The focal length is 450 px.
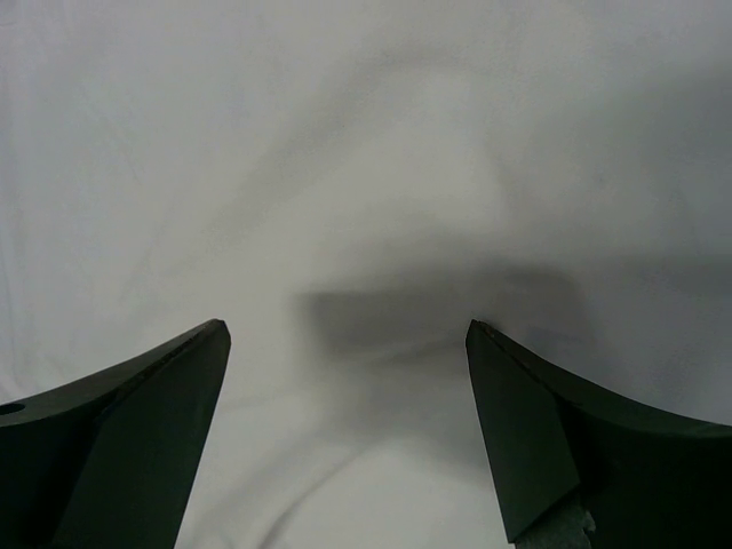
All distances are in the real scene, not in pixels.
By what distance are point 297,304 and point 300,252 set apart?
2.4 centimetres

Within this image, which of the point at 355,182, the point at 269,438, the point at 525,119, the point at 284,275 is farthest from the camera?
the point at 269,438

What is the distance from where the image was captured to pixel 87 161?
0.700 feet

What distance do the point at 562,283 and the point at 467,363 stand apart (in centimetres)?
4.4

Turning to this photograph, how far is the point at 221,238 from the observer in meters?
0.191

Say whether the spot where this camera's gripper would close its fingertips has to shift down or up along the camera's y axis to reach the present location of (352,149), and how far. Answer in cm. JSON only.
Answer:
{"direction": "up", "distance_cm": 6.0}

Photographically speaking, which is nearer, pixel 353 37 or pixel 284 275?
pixel 353 37

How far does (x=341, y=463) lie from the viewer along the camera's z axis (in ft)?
0.688

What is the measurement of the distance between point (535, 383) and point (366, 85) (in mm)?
100

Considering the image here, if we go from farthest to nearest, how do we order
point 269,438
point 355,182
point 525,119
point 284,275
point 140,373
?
point 269,438 > point 284,275 > point 355,182 > point 525,119 > point 140,373

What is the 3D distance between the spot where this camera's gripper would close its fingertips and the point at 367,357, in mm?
33

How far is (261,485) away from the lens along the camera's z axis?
248 mm

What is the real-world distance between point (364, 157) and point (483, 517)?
0.150 metres

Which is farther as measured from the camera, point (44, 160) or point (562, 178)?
point (44, 160)

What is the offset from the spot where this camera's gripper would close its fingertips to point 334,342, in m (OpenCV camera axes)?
(-0.007, 0.008, 0.034)

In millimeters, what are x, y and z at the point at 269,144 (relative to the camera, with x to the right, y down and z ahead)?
(-35, -50, 162)

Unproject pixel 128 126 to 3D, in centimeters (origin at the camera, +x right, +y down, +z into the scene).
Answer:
(-10.3, -6.7, 19.2)

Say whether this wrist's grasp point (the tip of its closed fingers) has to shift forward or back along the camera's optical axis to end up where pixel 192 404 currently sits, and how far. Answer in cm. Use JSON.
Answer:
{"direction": "back", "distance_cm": 3.0}

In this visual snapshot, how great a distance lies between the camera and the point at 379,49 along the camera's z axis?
0.132m

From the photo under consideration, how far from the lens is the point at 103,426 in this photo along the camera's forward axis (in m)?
0.079

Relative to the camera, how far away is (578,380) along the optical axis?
0.311ft

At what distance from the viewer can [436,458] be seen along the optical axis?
18.1 cm

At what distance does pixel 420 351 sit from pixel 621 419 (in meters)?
0.097

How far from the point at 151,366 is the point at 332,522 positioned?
0.171 meters

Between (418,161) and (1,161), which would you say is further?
(1,161)

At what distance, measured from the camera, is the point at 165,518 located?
104 millimetres

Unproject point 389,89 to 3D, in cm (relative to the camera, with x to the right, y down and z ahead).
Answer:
(0.7, -5.8, 13.5)
